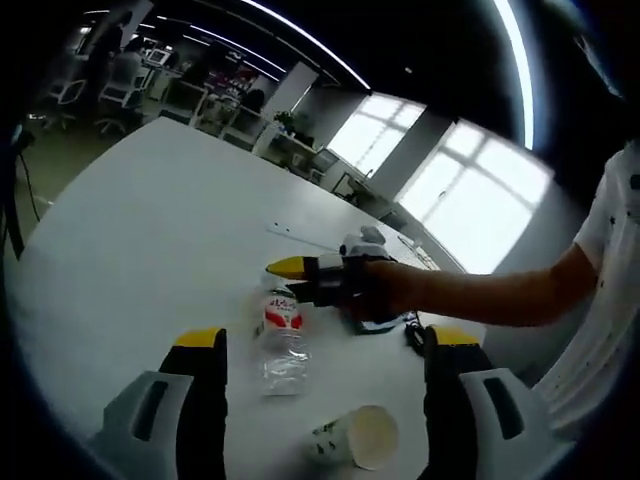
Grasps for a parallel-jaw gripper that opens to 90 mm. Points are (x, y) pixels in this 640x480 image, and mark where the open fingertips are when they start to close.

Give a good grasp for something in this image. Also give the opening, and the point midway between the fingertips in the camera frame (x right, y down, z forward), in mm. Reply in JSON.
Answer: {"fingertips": [[240, 308], [303, 326]], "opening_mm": 90, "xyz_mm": [-66, 102, 246]}

